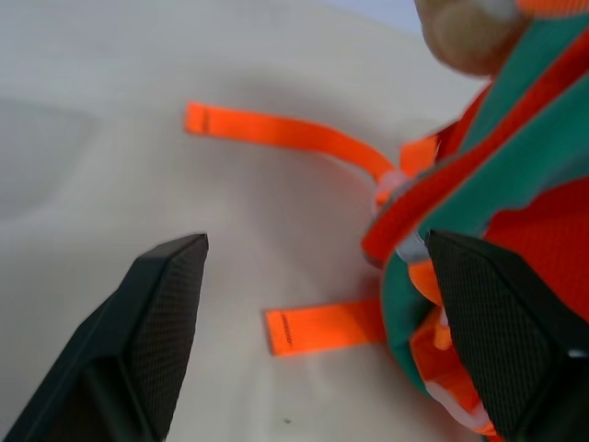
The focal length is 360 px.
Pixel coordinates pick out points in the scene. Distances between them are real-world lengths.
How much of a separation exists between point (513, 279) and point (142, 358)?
6.9 cm

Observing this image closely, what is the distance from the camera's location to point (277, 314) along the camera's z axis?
0.593 ft

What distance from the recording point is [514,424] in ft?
0.216

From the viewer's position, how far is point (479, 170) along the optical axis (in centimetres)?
11.3

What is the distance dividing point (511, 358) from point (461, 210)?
0.193ft

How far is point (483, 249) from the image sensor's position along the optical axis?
0.256 feet

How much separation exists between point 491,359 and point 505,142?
0.230 ft

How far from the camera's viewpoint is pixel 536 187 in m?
0.104

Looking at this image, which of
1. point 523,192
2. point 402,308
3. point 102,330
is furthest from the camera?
point 402,308

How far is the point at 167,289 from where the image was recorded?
0.232ft

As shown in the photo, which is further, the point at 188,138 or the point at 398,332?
the point at 188,138

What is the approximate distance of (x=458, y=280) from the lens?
3.34 inches

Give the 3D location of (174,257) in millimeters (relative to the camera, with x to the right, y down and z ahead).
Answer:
(-24, 8, 77)

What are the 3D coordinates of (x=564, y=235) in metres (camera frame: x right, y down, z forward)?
(0.094, 0.004, 0.121)

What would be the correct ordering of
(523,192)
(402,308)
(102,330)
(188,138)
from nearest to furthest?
(102,330) → (523,192) → (402,308) → (188,138)

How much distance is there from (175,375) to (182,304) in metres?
0.015

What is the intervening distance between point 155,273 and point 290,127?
212 millimetres

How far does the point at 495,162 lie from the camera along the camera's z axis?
0.356 feet

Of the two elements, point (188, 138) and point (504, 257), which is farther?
point (188, 138)

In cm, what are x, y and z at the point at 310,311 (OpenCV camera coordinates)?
(1.2, 4.6, 18.6)

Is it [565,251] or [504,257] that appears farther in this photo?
[565,251]

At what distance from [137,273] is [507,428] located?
0.077m

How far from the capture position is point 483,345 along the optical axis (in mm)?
74
